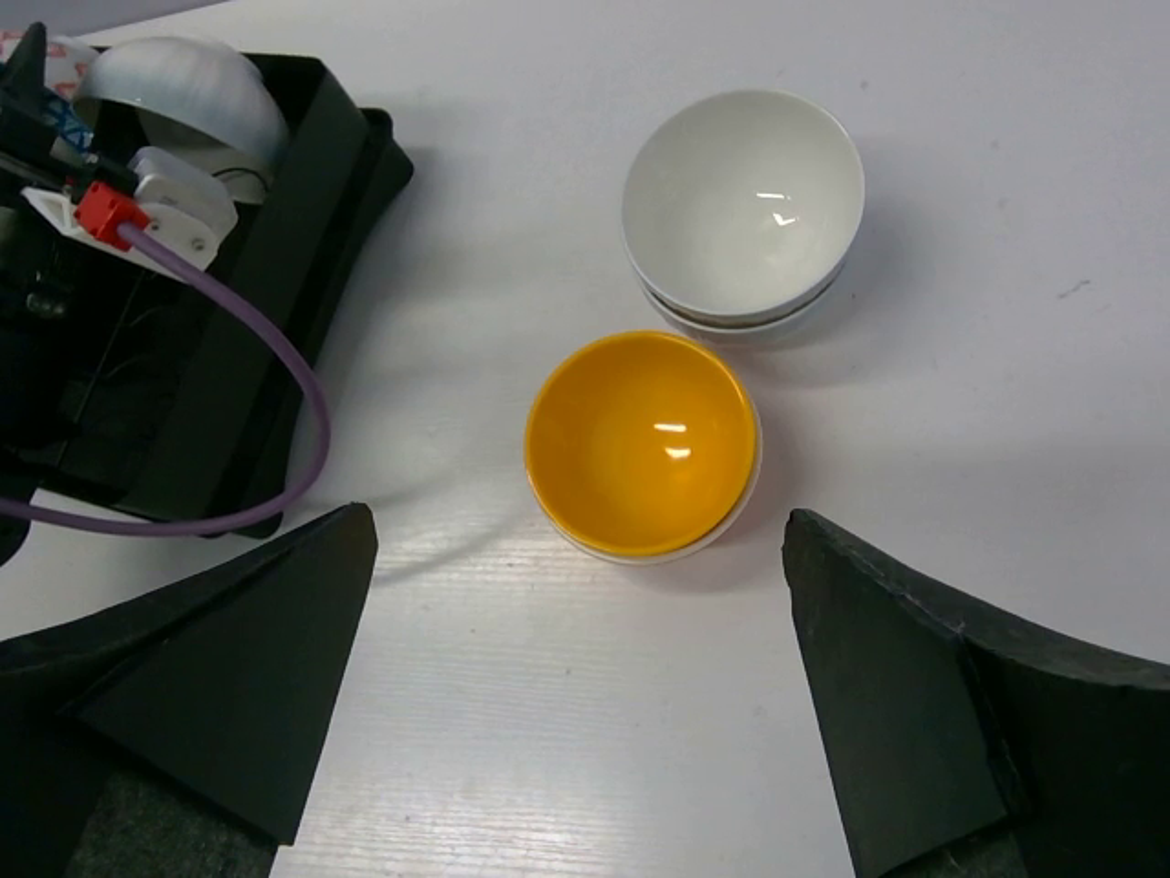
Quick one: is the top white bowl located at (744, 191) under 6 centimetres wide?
No

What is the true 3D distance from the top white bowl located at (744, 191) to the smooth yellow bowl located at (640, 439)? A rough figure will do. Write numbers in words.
Fourteen centimetres

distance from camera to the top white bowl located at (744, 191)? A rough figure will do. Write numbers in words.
Thirty-six centimetres

